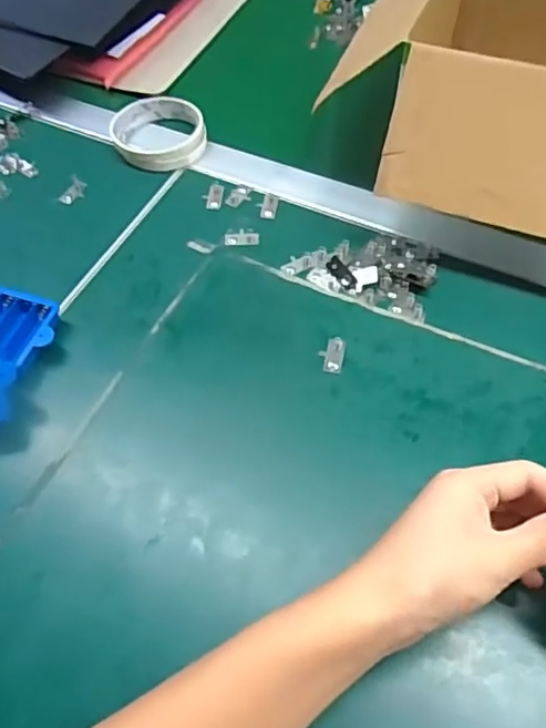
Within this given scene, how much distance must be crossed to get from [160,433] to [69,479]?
0.07 m

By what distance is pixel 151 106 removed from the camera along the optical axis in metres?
0.62

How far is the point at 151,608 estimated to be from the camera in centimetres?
37.2

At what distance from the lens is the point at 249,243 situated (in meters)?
0.54

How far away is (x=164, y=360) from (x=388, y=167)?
219 millimetres

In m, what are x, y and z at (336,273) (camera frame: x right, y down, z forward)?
(0.050, -0.072, 0.506)

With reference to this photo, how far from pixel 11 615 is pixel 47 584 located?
0.084 feet

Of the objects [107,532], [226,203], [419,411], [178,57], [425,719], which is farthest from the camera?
[178,57]

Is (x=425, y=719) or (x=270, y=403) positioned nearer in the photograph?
(x=425, y=719)

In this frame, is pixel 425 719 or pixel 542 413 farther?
pixel 542 413

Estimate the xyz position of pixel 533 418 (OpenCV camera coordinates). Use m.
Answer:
(0.176, 0.037, 0.434)

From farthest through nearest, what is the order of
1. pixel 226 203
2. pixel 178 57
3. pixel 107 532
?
pixel 178 57 > pixel 226 203 > pixel 107 532

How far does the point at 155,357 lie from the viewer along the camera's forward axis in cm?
47.4

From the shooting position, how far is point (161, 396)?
45.4 centimetres

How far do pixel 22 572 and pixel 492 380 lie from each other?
33.6cm

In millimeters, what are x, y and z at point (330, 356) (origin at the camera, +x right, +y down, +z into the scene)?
(42, -6, 470)

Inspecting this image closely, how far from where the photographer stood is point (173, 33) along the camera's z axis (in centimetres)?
70.1

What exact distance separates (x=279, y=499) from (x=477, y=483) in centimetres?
13.1

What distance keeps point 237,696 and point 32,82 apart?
0.59m

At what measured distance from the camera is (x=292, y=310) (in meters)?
0.50

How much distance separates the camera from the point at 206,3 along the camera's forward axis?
0.73 m

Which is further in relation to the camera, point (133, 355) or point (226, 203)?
point (226, 203)

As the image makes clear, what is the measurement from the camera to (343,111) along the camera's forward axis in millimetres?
653
